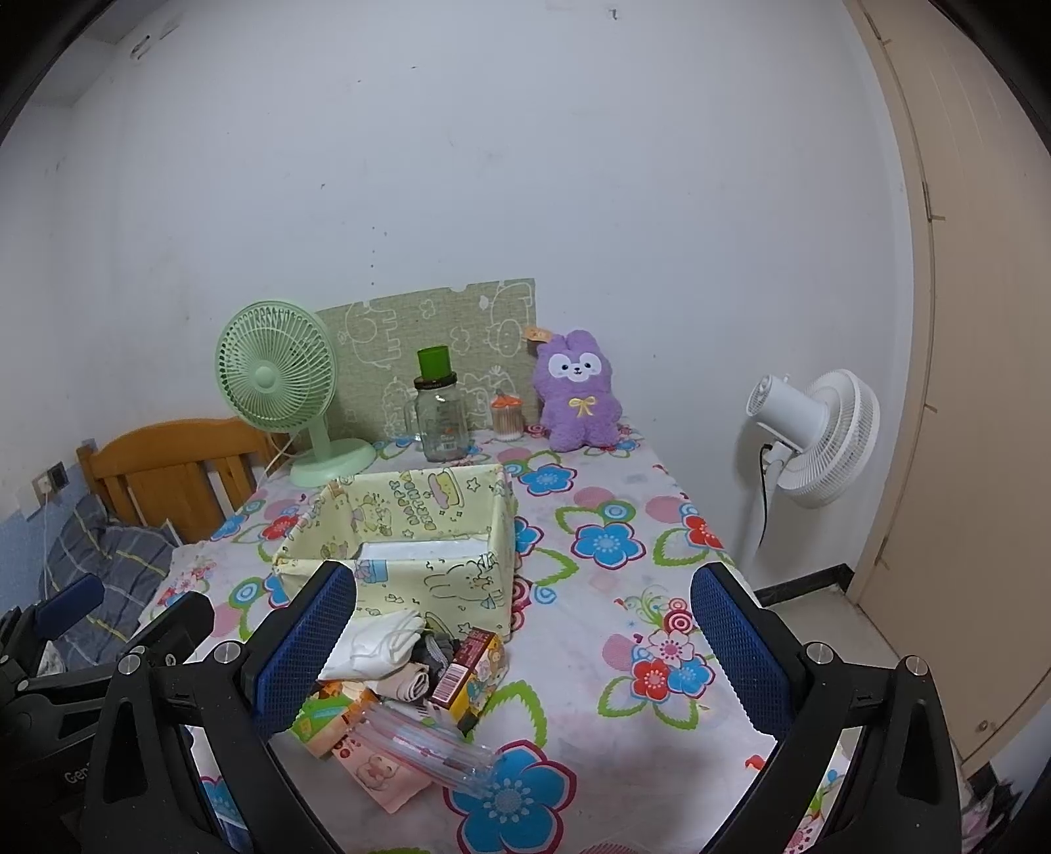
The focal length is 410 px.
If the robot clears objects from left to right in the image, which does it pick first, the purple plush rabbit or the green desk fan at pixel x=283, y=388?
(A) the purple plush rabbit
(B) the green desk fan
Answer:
B
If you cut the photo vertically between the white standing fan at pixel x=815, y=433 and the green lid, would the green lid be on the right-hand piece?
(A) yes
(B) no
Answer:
B
